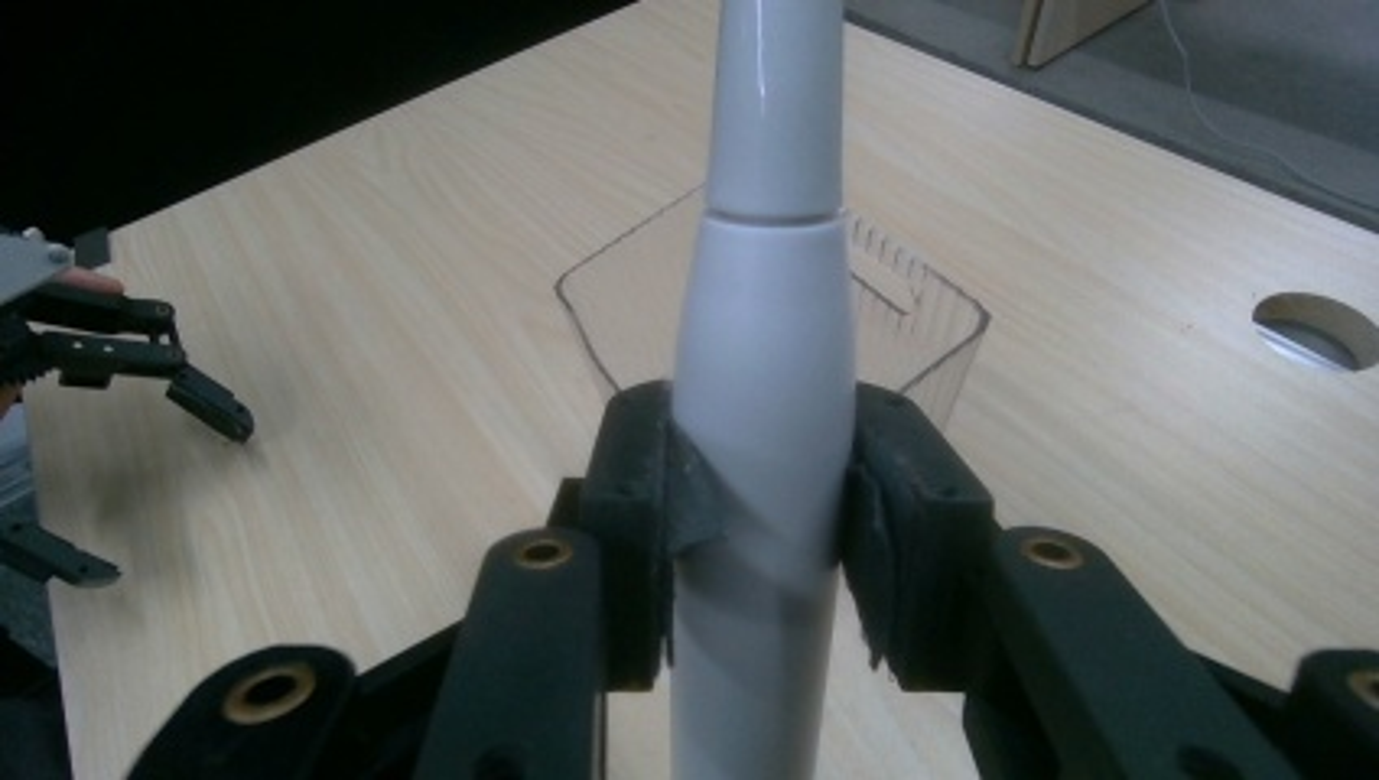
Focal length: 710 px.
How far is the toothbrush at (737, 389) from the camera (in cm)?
8.7
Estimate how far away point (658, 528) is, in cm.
7.4
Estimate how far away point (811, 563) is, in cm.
9.0
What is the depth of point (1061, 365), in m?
0.323
